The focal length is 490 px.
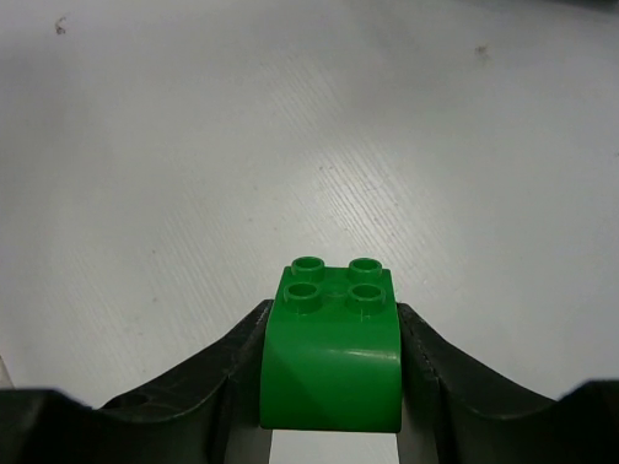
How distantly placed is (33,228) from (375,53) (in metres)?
0.30

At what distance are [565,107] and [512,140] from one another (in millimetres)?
59

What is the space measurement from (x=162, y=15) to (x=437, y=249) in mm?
302

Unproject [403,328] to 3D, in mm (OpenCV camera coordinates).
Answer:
(23, 24, 117)

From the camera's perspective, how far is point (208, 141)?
384 mm

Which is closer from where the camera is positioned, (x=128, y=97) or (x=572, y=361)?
(x=572, y=361)

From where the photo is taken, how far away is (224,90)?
15.66 inches

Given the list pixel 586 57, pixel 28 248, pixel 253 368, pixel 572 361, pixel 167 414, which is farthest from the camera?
pixel 586 57

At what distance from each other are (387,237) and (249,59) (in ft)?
0.62

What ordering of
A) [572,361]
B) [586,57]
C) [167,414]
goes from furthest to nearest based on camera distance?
[586,57] > [572,361] > [167,414]

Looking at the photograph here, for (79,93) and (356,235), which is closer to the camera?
(356,235)

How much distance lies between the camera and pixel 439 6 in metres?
0.43

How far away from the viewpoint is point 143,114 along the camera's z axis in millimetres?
390

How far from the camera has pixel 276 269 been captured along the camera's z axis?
1.158 feet

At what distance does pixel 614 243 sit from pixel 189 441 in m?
0.39

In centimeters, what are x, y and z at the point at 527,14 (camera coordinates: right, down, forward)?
(19.5, -19.5, 42.5)

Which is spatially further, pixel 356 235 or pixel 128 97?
pixel 128 97

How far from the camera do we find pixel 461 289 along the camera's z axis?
0.35 m

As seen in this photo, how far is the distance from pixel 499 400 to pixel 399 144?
1.087 feet

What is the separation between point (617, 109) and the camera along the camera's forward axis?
15.62 inches

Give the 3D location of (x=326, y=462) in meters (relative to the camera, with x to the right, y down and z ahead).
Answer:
(0.011, 0.152, 0.313)

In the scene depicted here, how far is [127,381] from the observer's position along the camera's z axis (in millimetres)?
329

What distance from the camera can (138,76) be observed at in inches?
15.78
